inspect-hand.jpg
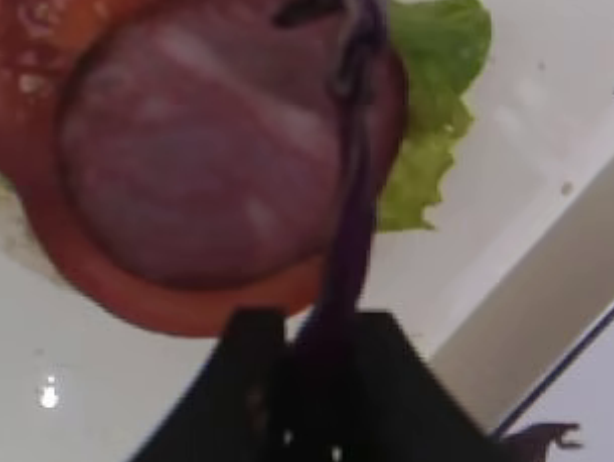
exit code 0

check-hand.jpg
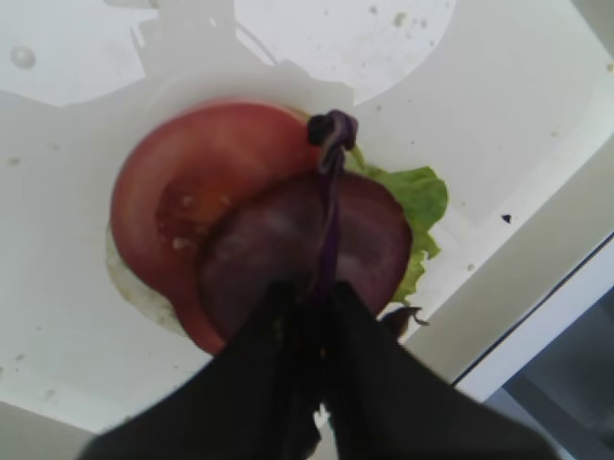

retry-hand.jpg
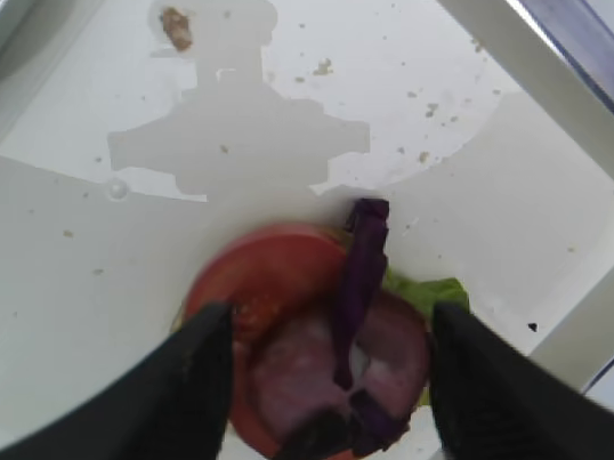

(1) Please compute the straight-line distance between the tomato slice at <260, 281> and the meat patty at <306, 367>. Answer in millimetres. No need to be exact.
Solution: 31 mm
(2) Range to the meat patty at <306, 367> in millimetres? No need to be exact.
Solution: 176 mm
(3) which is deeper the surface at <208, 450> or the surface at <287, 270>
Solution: the surface at <287, 270>
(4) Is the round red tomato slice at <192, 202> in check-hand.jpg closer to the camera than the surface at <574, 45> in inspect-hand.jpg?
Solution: yes
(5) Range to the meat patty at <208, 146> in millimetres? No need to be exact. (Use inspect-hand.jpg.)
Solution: 164 mm
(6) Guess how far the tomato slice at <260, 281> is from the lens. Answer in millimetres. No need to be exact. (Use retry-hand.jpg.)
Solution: 173 mm
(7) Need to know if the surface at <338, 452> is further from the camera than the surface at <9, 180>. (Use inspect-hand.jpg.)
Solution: no
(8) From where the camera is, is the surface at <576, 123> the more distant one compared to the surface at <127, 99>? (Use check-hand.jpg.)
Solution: yes
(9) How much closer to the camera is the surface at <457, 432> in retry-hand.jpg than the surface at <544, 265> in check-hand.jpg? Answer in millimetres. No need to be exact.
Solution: 75 mm
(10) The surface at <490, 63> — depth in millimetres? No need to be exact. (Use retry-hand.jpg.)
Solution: 189 mm
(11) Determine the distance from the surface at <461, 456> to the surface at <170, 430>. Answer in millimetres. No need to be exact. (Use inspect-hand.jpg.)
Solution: 26 mm
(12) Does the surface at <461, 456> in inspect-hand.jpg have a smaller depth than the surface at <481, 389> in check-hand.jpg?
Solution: yes
